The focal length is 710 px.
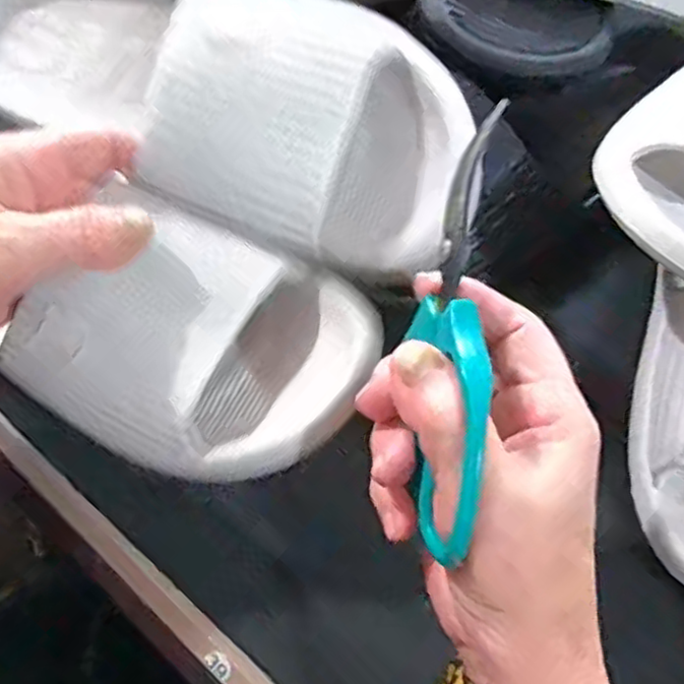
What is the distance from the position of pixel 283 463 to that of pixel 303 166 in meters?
0.119

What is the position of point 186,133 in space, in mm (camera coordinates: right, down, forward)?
(-60, -80, 266)

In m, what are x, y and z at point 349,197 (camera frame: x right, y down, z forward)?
(0.003, -0.062, 0.300)

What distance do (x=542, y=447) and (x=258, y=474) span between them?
11.0cm

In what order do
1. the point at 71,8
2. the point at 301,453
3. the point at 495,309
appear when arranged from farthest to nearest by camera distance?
the point at 71,8, the point at 301,453, the point at 495,309

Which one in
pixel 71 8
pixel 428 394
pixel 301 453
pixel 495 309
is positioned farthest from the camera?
pixel 71 8

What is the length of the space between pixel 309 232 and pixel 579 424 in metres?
0.126

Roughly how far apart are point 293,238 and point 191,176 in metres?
0.047

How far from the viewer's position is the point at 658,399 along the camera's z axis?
0.345m

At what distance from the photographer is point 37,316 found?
0.268m

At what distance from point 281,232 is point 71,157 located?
84 millimetres

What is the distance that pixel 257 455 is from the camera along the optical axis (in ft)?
0.913

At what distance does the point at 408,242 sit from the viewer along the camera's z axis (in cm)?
30.1

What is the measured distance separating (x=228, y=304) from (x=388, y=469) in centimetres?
9.0

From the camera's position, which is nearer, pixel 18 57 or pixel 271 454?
pixel 271 454

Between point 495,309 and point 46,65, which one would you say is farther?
point 46,65

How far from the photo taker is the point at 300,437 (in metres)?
0.277

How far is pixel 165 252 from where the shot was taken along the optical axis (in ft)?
0.882

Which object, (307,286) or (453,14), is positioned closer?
(307,286)

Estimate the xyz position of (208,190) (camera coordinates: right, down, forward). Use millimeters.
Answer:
(-53, -60, 273)

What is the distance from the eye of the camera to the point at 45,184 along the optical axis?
0.256 m

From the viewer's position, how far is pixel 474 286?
0.250 metres

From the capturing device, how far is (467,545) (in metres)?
0.219
